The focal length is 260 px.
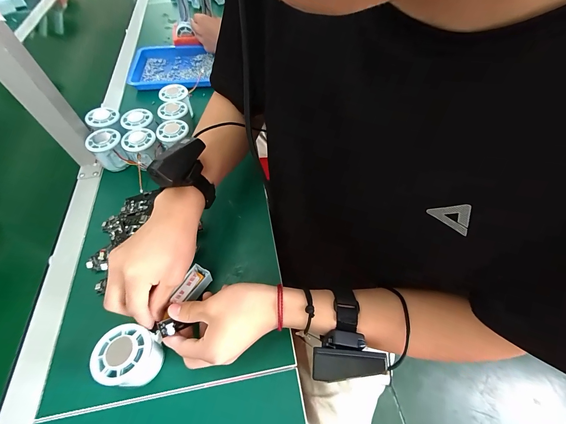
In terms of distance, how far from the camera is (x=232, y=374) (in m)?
0.315

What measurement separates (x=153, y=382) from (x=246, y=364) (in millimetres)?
111

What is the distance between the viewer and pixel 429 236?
0.252 meters

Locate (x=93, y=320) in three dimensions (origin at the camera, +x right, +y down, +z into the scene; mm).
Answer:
(-254, 145, 346)

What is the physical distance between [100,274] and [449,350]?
1.489 feet

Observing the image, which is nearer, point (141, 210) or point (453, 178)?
point (453, 178)

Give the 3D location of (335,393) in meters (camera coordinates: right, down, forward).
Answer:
(0.087, 0.300, 0.425)

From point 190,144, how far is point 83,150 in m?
0.306

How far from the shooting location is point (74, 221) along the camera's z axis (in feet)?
1.435

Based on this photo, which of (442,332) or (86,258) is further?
(86,258)

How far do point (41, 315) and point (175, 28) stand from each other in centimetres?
74.7

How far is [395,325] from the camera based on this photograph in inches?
10.53

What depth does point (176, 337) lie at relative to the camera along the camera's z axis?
295 mm

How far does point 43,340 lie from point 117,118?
0.377m

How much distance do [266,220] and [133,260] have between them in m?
0.216

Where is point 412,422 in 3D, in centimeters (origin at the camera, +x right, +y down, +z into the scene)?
(43.5, 70.8, 86.6)

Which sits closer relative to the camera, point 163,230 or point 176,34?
point 163,230

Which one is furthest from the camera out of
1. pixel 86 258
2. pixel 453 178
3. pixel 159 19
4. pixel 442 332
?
pixel 159 19

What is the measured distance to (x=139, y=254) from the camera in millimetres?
268

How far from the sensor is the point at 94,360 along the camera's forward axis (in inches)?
10.55

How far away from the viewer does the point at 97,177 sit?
1.591 feet

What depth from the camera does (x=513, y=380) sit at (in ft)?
3.180

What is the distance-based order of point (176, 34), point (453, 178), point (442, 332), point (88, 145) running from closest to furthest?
point (453, 178), point (442, 332), point (88, 145), point (176, 34)
